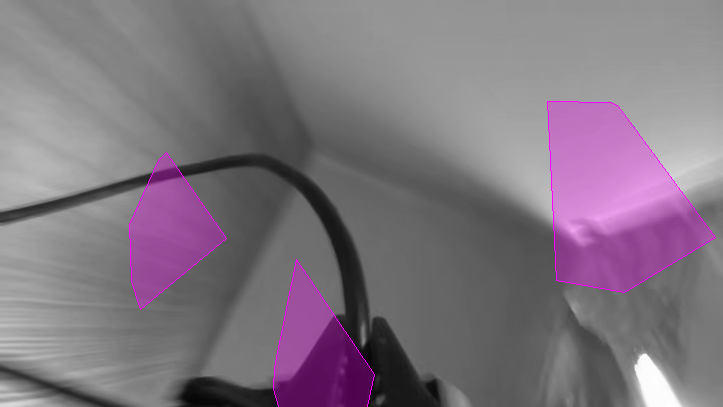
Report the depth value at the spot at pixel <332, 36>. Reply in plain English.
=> Somewhere near 22.5 in.
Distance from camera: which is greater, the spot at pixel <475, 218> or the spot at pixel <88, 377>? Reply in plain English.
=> The spot at pixel <475, 218> is the farther one.
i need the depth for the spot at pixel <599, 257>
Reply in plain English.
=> I'd estimate 90.4 in.
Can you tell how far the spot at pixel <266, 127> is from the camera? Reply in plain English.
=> 30.2 in.
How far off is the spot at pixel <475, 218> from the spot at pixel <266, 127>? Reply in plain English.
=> Around 23.4 in, point to point.
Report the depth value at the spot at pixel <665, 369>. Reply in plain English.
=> Around 81.8 in.
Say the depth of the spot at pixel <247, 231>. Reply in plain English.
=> I'd estimate 34.5 in.
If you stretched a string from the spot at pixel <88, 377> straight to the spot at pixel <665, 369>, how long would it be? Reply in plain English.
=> I'd say 107.2 in.
